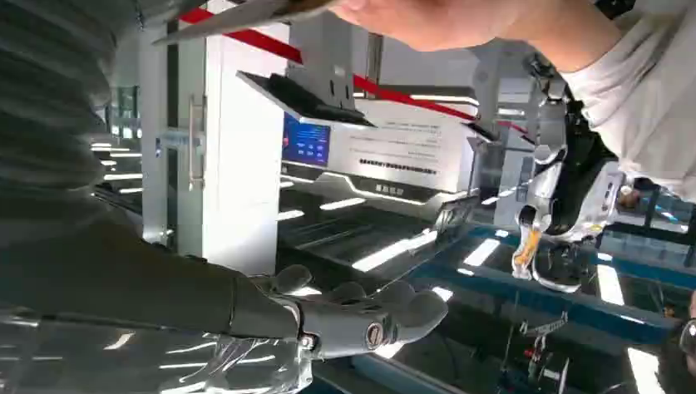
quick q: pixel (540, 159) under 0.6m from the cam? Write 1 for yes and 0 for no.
0
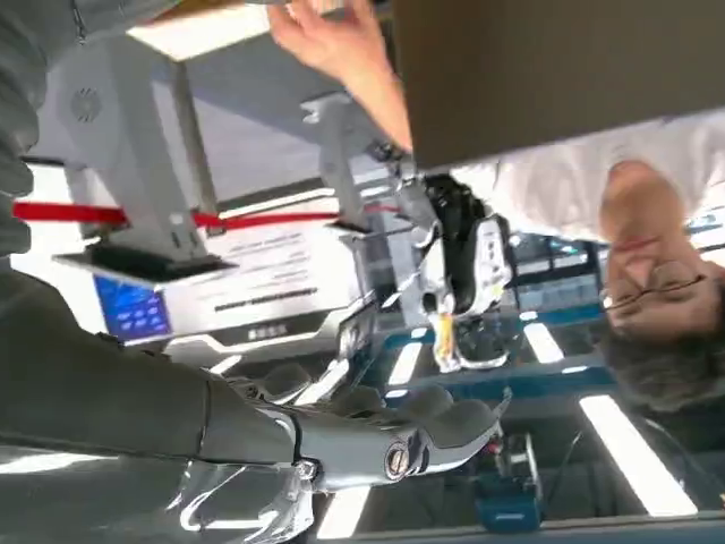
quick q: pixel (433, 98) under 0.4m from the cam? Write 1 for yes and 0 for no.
1
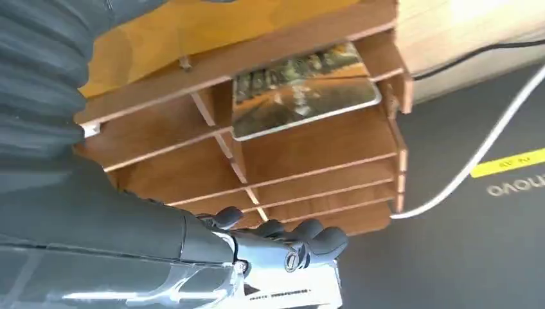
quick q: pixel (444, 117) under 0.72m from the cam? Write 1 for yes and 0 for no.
1
